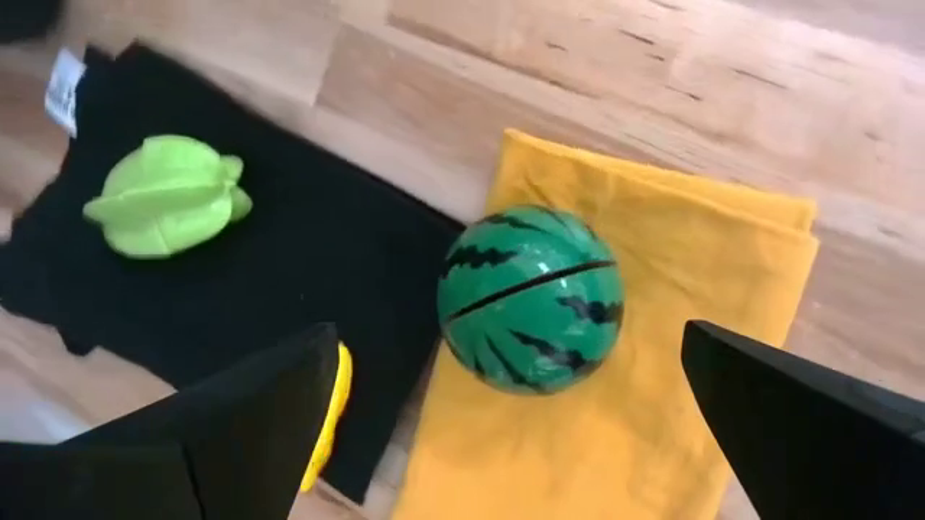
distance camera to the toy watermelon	0.131 m
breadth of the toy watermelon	0.057 m
